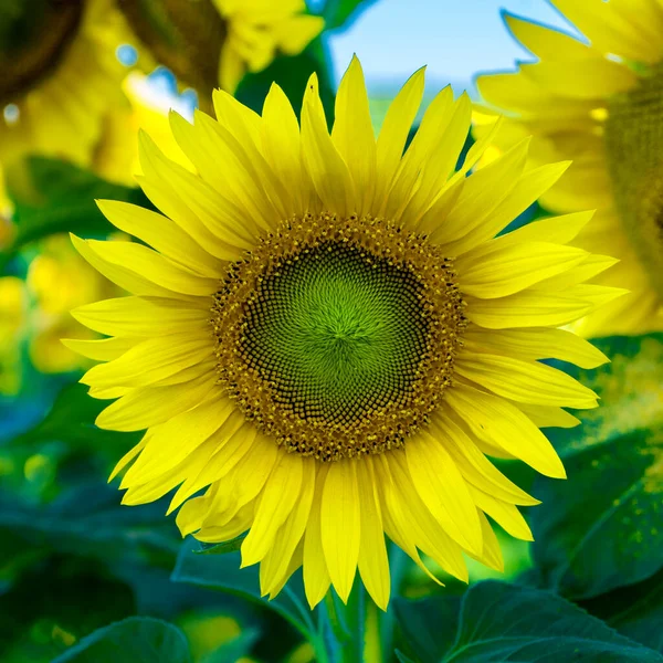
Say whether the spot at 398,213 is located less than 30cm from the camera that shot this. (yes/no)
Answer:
no
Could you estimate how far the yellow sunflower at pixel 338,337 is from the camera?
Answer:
~43.8cm
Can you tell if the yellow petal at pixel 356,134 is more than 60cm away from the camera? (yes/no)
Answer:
no
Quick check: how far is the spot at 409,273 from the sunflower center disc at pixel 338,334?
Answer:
~3.3cm
